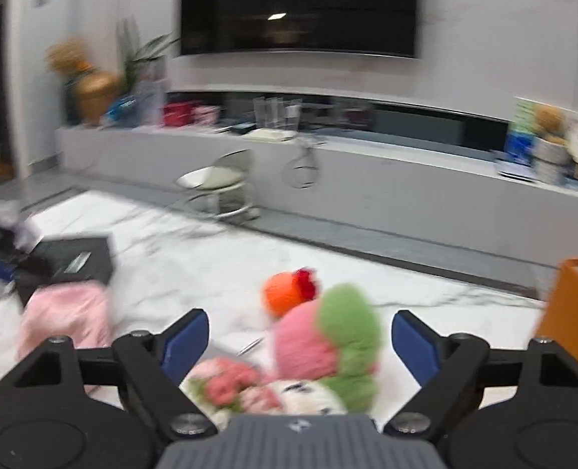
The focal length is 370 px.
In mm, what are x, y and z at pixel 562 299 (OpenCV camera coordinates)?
(196, 49, 215)

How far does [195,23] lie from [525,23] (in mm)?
1495

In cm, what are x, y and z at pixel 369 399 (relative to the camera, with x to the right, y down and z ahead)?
(5.5, 11.6, 24.0)

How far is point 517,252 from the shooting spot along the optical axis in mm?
1229

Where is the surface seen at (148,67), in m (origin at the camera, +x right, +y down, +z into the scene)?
(-0.823, -0.966, 1.925)

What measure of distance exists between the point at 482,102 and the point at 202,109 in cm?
137.6

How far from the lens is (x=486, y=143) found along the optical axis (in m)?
1.370

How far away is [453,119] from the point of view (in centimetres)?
139.4

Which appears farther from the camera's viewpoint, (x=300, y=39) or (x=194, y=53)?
(x=194, y=53)

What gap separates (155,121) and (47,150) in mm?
1043

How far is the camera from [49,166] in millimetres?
2299

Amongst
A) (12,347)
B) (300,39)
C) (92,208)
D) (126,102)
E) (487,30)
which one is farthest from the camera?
(126,102)

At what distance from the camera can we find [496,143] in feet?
4.429

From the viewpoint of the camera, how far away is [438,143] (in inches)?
57.69

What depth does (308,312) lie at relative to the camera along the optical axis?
0.265m

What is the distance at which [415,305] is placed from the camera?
368 millimetres

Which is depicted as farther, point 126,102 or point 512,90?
point 126,102

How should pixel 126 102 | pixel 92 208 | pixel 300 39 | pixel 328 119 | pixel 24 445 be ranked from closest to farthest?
pixel 24 445 < pixel 92 208 < pixel 300 39 < pixel 328 119 < pixel 126 102

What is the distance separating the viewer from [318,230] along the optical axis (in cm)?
145.3

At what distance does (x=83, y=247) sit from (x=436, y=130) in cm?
143.5

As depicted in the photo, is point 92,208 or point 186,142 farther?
point 186,142

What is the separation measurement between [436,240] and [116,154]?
67.67 inches

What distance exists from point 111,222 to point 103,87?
1.789 m
